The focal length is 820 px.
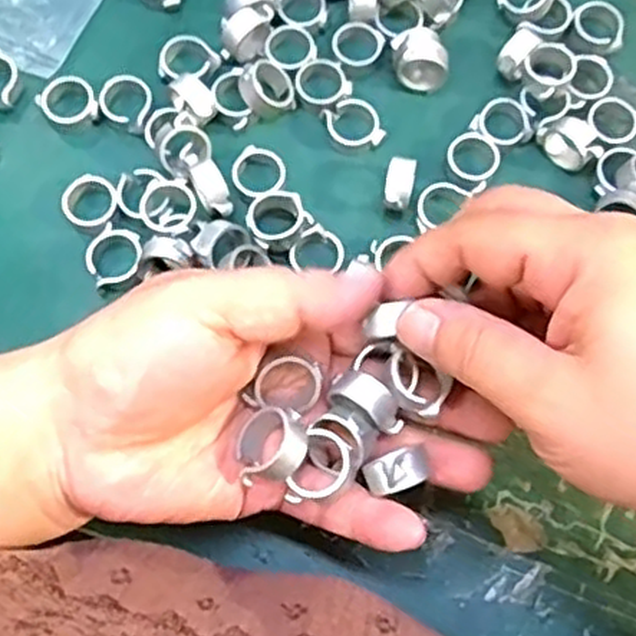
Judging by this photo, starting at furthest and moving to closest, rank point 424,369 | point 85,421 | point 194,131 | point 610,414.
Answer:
1. point 194,131
2. point 424,369
3. point 85,421
4. point 610,414

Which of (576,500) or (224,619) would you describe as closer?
(224,619)

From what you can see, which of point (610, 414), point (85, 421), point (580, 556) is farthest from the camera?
point (580, 556)

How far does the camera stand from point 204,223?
1.020 feet

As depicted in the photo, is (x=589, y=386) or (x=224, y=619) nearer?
(x=589, y=386)

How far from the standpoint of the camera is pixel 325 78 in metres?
0.344

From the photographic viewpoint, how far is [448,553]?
0.943ft

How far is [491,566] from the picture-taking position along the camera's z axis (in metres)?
0.287

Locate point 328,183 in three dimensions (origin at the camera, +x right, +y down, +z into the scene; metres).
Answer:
(0.004, -0.055, 0.333)

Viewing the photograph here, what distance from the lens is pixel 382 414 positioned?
9.73 inches

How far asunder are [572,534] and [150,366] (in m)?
0.165

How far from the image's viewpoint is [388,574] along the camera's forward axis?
28.5cm

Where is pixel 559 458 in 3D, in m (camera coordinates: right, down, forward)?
(0.062, 0.036, 0.207)

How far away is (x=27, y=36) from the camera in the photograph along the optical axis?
347 mm

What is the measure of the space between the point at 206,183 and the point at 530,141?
5.20 inches

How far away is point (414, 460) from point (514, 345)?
4.7cm

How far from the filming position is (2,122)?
0.337 m

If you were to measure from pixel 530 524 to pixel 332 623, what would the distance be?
0.306 feet

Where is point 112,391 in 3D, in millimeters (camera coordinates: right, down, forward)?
(-55, 20, 222)

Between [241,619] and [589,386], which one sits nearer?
[589,386]

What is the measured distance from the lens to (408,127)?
33.9cm

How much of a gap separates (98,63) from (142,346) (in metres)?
0.176

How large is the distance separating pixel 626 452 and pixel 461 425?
66mm
